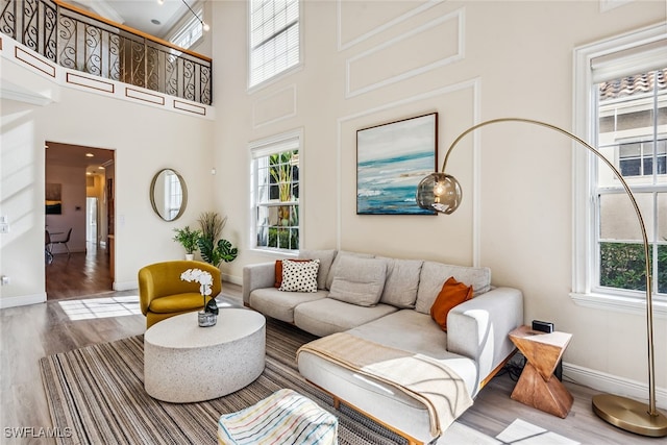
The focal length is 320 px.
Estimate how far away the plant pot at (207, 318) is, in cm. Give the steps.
Endpoints: (197, 319), (217, 319)
Real size ≈ 15.5 cm
Size in the image = 217 - 197 = 20 px
Depth = focal length · real size / size in the image = 320 · 15.5 / 20 = 248.0 cm
